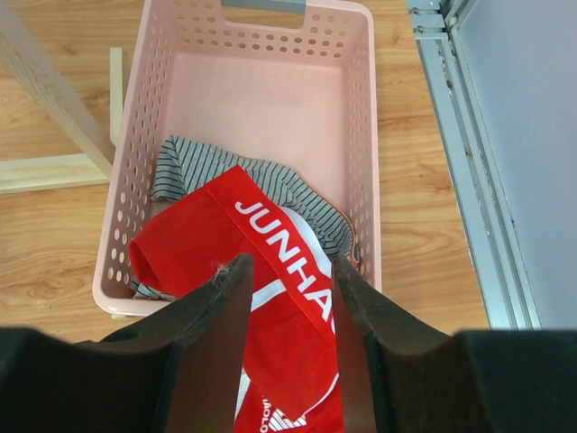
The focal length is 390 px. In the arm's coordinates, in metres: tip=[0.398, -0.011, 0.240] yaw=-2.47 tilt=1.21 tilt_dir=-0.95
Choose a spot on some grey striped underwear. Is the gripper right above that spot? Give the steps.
Grey striped underwear: at (192, 161)
Spot straight below the gripper: (278, 303)
Error right in the picture ≈ -0.078 m
Error up in the picture ≈ 0.128 m
Picture right, in the arm's axes = (cos(yaw), sin(yaw)) = (cos(-2.47), sin(-2.47)) = (-0.783, -0.622)
Picture up, in the arm's axes = (-sin(yaw), cos(yaw)) = (0.622, -0.783)
Move = error right · picture right + error up · picture up = -0.078 · (-0.783, -0.622) + 0.128 · (0.622, -0.783) = (0.141, -0.052) m
Target = tip + move = (0.398, -0.011) + (0.141, -0.052) = (0.539, -0.063) m
Distance to move = √(0.141² + (-0.052)²) = 0.150 m
Lined up (within 0.02 m)? 0.150 ≥ 0.02, so no
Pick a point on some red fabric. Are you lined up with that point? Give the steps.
Red fabric: at (224, 221)
Spot straight below the gripper: (278, 303)
Error right in the picture ≈ -0.040 m
Error up in the picture ≈ 0.057 m
Picture right, in the arm's axes = (cos(yaw), sin(yaw)) = (cos(-2.47), sin(-2.47)) = (-0.783, -0.622)
Picture up, in the arm's axes = (-sin(yaw), cos(yaw)) = (0.622, -0.783)
Move = error right · picture right + error up · picture up = -0.040 · (-0.783, -0.622) + 0.057 · (0.622, -0.783) = (0.067, -0.020) m
Target = tip + move = (0.398, -0.011) + (0.067, -0.020) = (0.465, -0.031) m
Distance to move = √(0.067² + (-0.020)²) = 0.070 m
Lined up (within 0.02 m)? 0.070 ≥ 0.02, so no
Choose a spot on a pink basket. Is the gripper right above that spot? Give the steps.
Pink basket: at (256, 89)
Spot straight below the gripper: (278, 303)
Error right in the picture ≈ -0.027 m
Error up in the picture ≈ 0.238 m
Picture right, in the arm's axes = (cos(yaw), sin(yaw)) = (cos(-2.47), sin(-2.47)) = (-0.783, -0.622)
Picture up, in the arm's axes = (-sin(yaw), cos(yaw)) = (0.622, -0.783)
Move = error right · picture right + error up · picture up = -0.027 · (-0.783, -0.622) + 0.238 · (0.622, -0.783) = (0.169, -0.170) m
Target = tip + move = (0.398, -0.011) + (0.169, -0.170) = (0.567, -0.181) m
Distance to move = √(0.169² + (-0.170)²) = 0.240 m
Lined up (within 0.02 m)? 0.240 ≥ 0.02, so no
